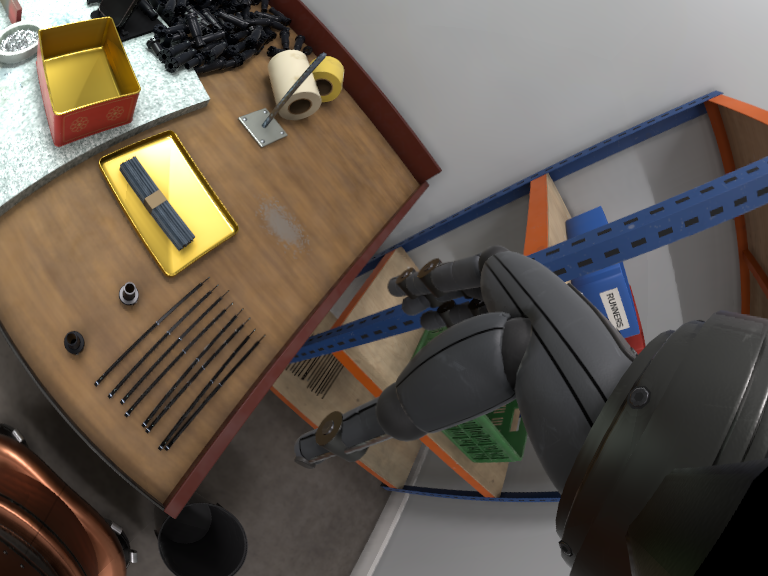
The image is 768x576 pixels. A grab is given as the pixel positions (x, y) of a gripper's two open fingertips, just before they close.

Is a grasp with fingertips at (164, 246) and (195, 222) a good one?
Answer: No

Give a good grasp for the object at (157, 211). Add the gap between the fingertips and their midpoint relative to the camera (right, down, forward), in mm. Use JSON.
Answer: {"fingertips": [[139, 213], [168, 195]], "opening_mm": 47, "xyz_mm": [-284, -103, 339]}

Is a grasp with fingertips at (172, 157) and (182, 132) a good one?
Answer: Yes

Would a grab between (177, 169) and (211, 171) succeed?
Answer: Yes

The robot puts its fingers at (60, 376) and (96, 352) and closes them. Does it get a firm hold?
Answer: No

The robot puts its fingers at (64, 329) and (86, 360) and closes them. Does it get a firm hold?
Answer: Yes

